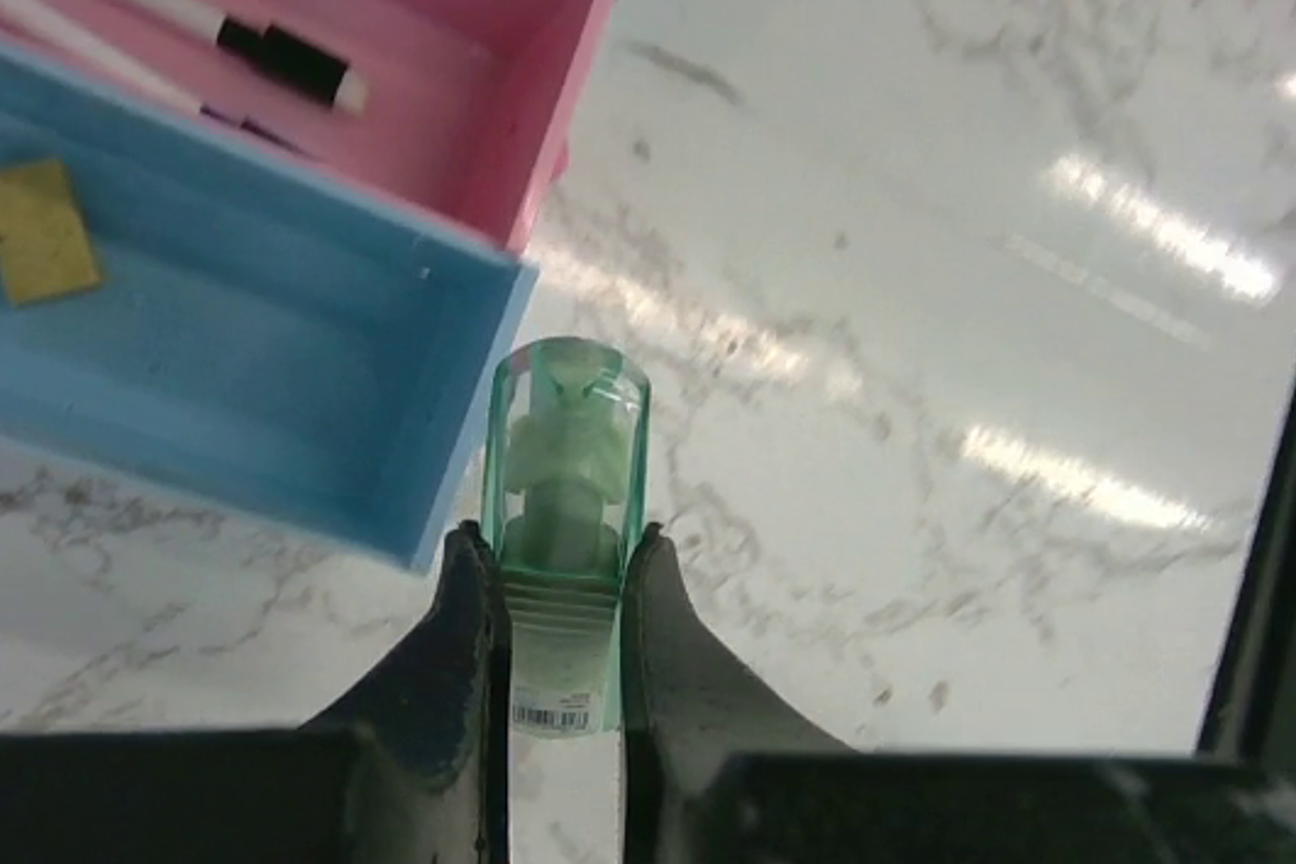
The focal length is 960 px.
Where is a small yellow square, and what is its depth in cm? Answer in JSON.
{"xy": [25, 206], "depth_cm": 23.3}
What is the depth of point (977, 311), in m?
0.354
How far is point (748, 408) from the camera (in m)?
0.322
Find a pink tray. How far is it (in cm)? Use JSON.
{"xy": [464, 8], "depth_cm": 26.3}
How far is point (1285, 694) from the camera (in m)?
0.417
